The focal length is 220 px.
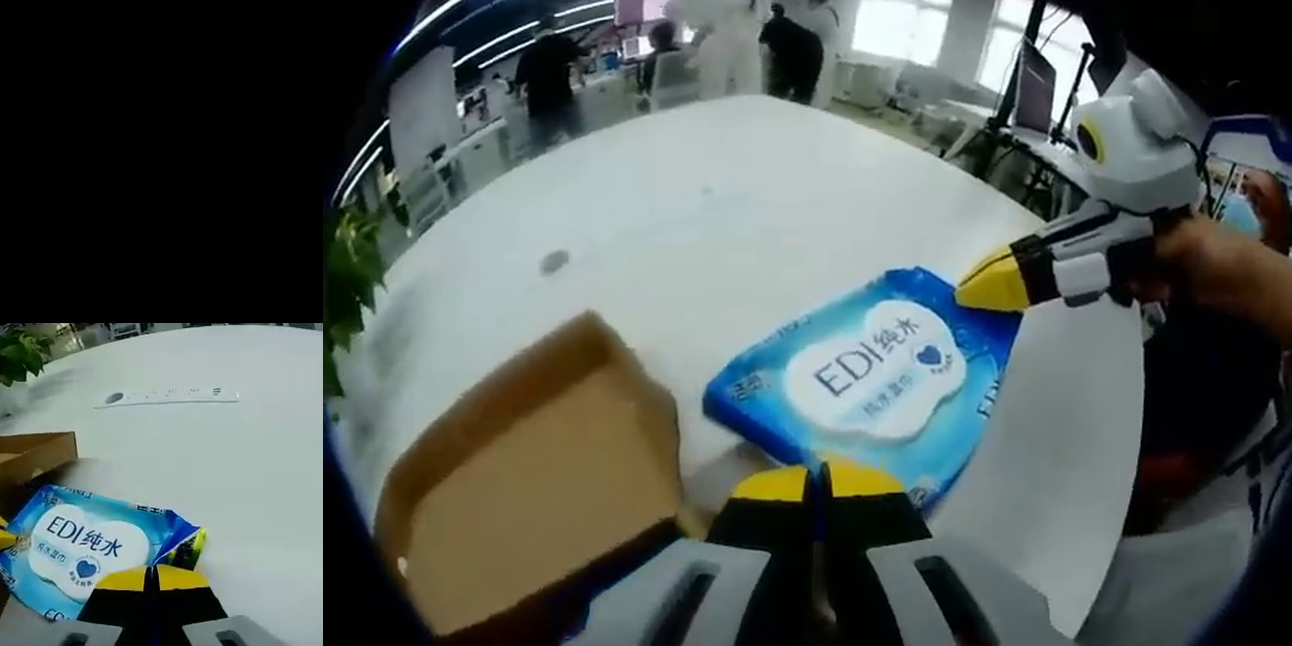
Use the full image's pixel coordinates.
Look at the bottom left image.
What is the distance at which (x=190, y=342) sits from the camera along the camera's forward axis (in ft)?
1.90

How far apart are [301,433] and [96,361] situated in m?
0.72

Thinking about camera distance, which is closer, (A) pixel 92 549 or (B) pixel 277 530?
(A) pixel 92 549

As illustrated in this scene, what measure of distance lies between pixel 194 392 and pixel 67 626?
38.4cm

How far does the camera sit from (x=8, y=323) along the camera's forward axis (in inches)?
149.93

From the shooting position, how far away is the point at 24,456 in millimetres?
209

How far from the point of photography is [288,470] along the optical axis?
0.22 m

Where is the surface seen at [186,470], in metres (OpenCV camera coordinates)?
(0.029, -0.017, 0.257)

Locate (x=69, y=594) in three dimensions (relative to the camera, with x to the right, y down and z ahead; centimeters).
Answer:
(-6.3, 7.9, 12.9)

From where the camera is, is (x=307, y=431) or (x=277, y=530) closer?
(x=277, y=530)

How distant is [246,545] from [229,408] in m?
0.22

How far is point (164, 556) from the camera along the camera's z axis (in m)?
0.13

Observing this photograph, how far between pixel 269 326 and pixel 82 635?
3.094 ft

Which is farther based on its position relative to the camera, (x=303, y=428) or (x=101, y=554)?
(x=303, y=428)

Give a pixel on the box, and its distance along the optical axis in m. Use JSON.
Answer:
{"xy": [11, 462], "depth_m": 0.192}

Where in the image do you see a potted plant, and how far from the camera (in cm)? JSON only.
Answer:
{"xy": [1, 361], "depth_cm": 44.5}

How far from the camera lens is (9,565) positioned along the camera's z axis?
0.15 m

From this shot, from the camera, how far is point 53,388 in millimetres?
622

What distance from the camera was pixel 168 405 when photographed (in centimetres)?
35.4
